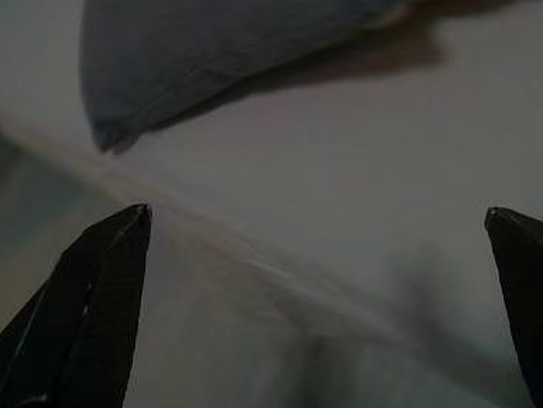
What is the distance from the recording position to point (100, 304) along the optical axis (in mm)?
84

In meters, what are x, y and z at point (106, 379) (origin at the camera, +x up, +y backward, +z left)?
(-0.025, -0.086, 0.024)

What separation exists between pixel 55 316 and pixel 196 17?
26.1 centimetres

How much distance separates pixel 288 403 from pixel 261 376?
2.60 inches

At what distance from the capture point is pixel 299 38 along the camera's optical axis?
27.4 centimetres

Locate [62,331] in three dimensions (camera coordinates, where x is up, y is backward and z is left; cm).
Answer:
(-1.6, -7.6, 2.7)

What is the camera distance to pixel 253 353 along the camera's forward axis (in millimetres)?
992

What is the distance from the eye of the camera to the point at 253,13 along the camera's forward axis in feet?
0.919

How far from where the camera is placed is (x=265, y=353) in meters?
0.981

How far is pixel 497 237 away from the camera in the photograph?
0.353 ft

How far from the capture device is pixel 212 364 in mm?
1025

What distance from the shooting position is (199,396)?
1011 millimetres

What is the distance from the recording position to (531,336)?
0.096 m

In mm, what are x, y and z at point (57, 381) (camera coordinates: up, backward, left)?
(-21, -71, 26)
